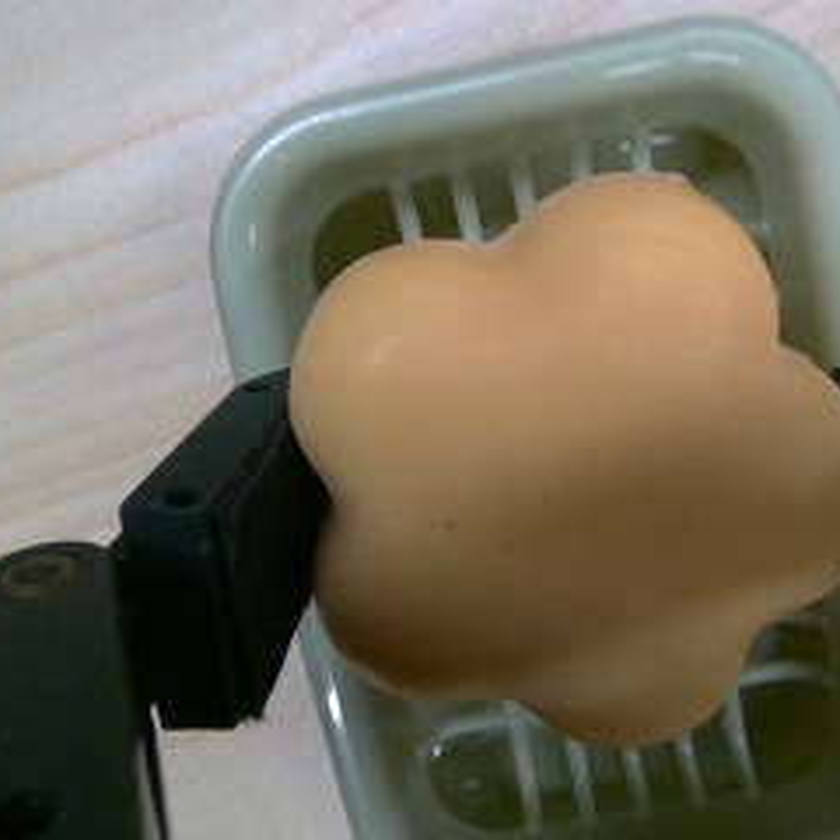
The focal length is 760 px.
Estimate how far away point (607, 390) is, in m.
0.071
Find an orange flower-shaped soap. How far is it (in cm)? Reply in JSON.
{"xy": [596, 463], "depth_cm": 7.2}
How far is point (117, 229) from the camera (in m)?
0.131
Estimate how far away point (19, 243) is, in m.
0.132
